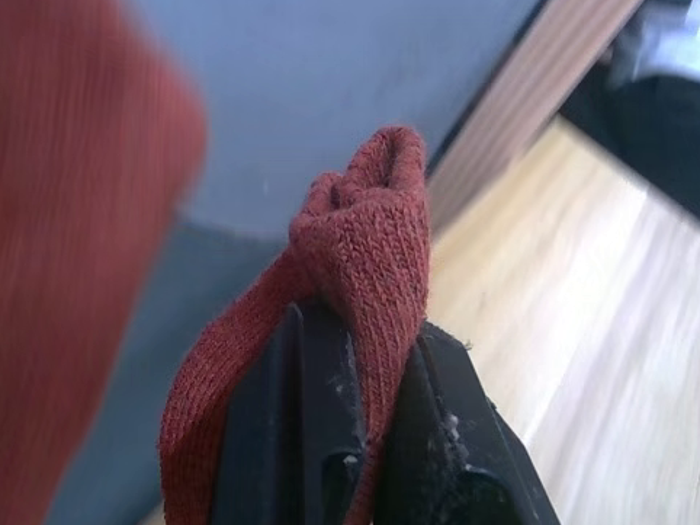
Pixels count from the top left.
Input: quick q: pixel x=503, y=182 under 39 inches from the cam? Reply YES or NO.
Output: YES.
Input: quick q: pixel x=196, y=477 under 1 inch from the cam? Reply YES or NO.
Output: NO.
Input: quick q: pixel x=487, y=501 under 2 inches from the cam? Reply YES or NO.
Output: NO.
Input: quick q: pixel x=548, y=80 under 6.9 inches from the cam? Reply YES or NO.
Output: NO.
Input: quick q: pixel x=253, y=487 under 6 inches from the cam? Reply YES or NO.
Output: YES.
